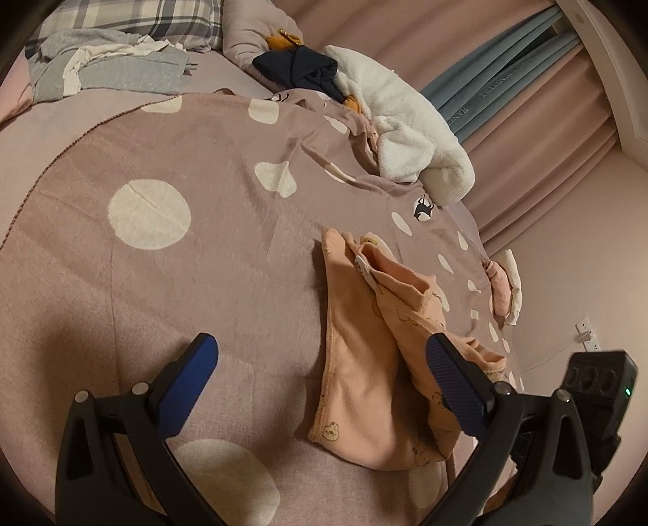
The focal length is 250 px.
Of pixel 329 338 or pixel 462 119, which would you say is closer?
pixel 329 338

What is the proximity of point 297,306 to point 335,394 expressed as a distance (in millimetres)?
73

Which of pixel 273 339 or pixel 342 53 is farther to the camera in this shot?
pixel 342 53

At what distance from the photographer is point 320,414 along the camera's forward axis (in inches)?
5.28

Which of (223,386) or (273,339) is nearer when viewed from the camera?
(223,386)

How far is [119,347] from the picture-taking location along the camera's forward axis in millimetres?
85

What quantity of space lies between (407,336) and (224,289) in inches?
5.27

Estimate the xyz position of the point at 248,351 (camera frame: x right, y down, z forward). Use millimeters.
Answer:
(-46, 52, 139)

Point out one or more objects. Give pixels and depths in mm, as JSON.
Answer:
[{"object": "mauve white-dotted blanket", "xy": [170, 251], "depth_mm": 137}]

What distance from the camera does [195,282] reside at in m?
0.140

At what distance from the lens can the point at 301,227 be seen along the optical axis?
0.251 meters

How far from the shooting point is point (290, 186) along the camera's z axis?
0.282 m

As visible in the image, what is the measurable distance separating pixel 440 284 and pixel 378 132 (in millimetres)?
389

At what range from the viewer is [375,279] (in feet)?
0.663

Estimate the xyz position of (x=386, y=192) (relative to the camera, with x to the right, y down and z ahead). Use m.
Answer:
(0.139, -0.165, 0.540)

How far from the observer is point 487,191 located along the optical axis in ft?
4.236

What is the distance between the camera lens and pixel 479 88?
88.2cm

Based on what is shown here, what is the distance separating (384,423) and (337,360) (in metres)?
0.061
